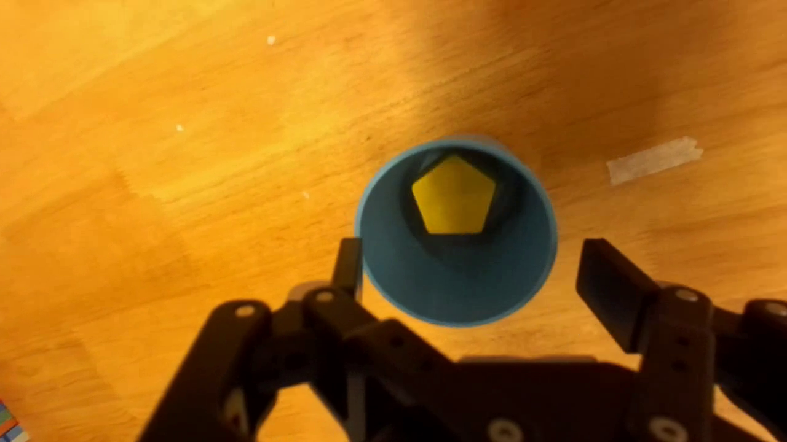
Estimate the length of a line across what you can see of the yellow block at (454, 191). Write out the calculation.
Physical span: about 4.1 cm
Opposite edges: (454, 155), (454, 233)
Apparent span = 233 - 155 = 78 px
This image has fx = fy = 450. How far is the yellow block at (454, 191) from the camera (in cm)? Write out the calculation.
Depth = focal length * physical span / apparent span = 450 * 4.1 / 78 = 23.7 cm
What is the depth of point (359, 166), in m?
0.261
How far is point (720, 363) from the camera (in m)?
0.115
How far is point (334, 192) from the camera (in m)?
0.271
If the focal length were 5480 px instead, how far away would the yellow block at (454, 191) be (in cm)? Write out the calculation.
Depth = focal length * physical span / apparent span = 5480 * 4.1 / 78 = 288.1 cm
